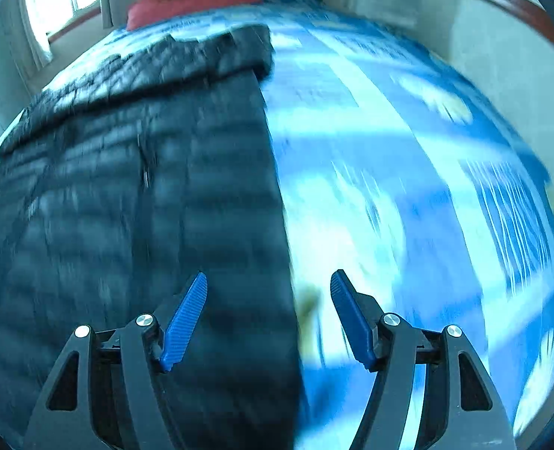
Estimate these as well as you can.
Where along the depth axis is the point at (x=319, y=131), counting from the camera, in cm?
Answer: 19.3 cm.
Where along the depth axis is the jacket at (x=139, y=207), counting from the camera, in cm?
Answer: 14.8 cm.
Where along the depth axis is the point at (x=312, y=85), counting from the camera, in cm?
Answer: 23.9 cm.
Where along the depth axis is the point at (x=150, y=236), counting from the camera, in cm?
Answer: 13.8 cm.
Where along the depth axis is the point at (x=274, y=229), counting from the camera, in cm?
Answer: 14.3 cm.
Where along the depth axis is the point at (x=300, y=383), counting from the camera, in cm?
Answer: 10.1 cm.
